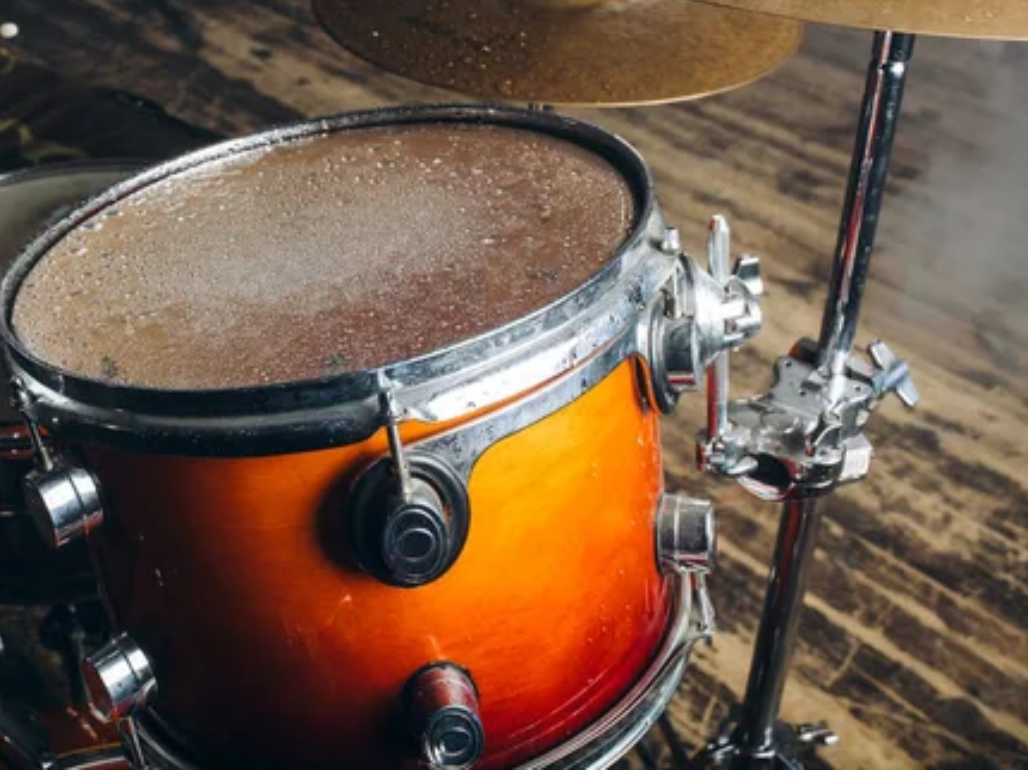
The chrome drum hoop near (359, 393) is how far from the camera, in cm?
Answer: 87.7 centimetres
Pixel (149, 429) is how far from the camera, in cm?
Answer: 89.5 centimetres
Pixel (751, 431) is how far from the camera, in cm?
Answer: 105.4 centimetres
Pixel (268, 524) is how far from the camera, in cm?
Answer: 91.2 centimetres
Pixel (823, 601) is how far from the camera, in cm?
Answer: 141.6 centimetres
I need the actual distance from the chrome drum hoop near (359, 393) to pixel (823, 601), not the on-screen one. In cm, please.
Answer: 66.1 centimetres
